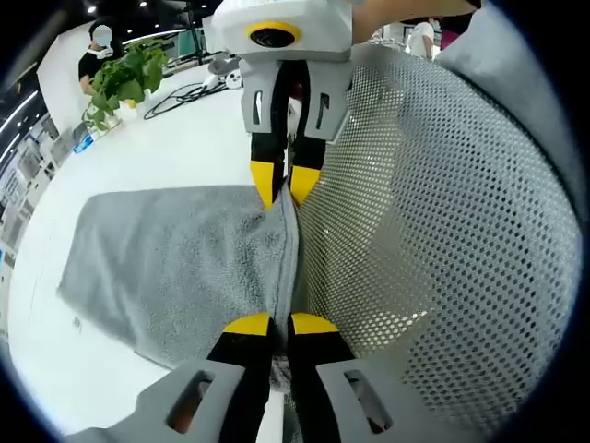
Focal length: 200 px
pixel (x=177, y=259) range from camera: 5.9 in
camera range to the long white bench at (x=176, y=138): 12.2 in
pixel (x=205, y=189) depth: 7.8 in
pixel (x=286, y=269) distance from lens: 4.9 in
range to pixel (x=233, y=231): 6.2 in
